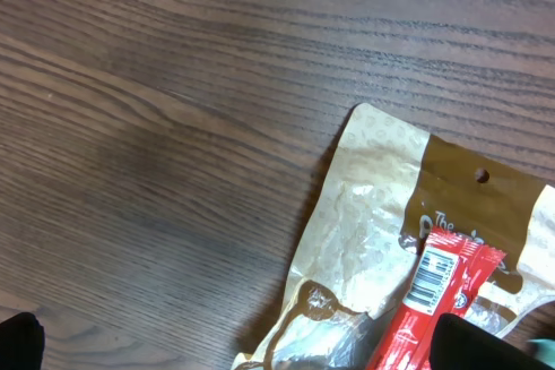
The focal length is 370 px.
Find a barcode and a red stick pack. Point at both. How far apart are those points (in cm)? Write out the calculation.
Barcode: pixel (436, 266), depth ≈ 17.7 cm
Red stick pack: pixel (459, 261), depth ≈ 17.5 cm
Difference in the image plane ≈ 1.0 cm
Depth difference = 17.7 − 17.5 = 0.2 cm
Total distance = √(difference in the image plane² + depth difference²) = √(1.0² + 0.2²) = 1.0 cm
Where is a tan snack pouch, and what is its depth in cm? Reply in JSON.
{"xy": [408, 182], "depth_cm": 19.4}
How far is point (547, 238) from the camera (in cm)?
19.6
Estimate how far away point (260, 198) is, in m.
0.215
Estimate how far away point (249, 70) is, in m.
0.196
